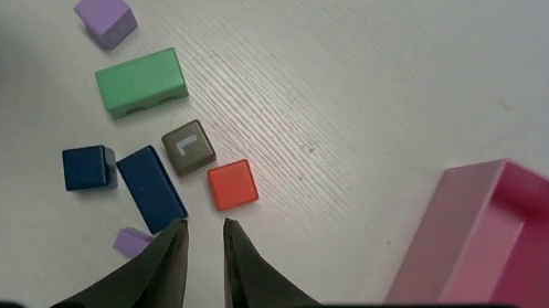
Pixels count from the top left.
> In photo terms, if a rope tied to the green bar is pulled rightwards, does the green bar move away from the centre or toward the centre?
toward the centre
> If detections are sorted by top-left-origin y in descending order, which comes first, the green bar or the purple block at (x=104, y=12)?
the green bar
